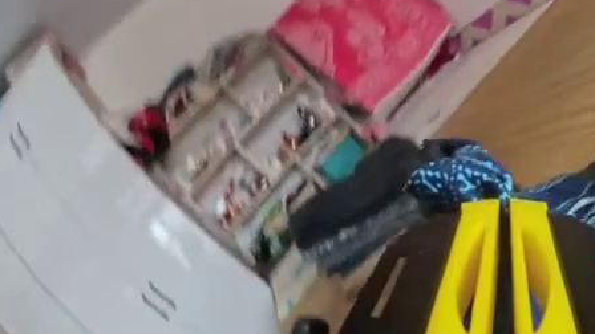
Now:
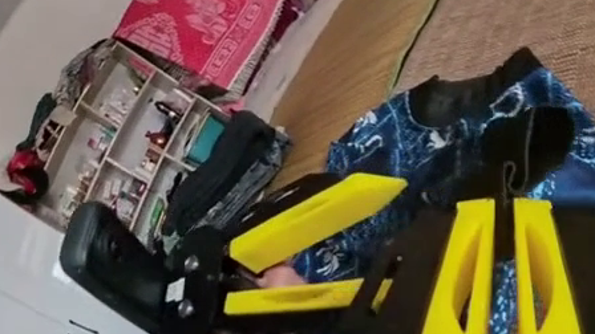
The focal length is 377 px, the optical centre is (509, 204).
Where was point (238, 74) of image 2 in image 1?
[385, 101]
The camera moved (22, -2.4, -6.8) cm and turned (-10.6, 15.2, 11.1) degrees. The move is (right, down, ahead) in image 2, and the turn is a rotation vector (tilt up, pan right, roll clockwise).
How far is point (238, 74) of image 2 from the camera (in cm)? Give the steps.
In image 1: (385, 101)
Lens distortion: too large to triangulate
Depth by eye ≈ 213.7 cm
